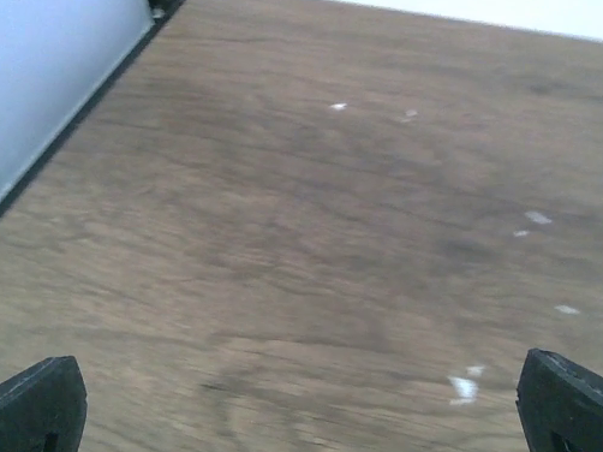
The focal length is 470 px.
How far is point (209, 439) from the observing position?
0.264 metres

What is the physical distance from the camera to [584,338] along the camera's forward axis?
287 millimetres

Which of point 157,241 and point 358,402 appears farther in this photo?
point 157,241

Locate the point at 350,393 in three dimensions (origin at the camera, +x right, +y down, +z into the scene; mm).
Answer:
(28, 97, 275)

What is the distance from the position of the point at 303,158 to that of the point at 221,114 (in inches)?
3.55

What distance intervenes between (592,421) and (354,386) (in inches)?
8.42

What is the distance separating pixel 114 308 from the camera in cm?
31.1

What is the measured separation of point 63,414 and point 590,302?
0.313m

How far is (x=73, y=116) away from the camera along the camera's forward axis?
0.490 meters

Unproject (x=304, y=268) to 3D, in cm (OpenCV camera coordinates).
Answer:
(0.2, 2.9, 32.2)

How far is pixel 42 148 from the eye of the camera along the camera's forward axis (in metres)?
0.465

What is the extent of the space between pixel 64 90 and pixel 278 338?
1.171 feet

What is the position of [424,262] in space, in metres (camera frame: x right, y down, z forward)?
(0.084, 0.025, 0.322)

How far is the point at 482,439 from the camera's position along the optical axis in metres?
0.259

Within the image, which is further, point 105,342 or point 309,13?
point 309,13

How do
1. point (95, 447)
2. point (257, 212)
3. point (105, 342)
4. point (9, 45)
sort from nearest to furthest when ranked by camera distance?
1. point (95, 447)
2. point (105, 342)
3. point (257, 212)
4. point (9, 45)

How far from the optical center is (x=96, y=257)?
0.334 metres

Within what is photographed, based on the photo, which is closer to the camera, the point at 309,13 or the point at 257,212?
the point at 257,212

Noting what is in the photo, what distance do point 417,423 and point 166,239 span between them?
205 millimetres

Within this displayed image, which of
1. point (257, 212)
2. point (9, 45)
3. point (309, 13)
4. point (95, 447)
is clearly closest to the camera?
point (95, 447)

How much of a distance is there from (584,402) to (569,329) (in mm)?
250

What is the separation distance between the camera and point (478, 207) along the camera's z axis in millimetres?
346

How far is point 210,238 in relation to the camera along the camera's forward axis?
0.340 metres
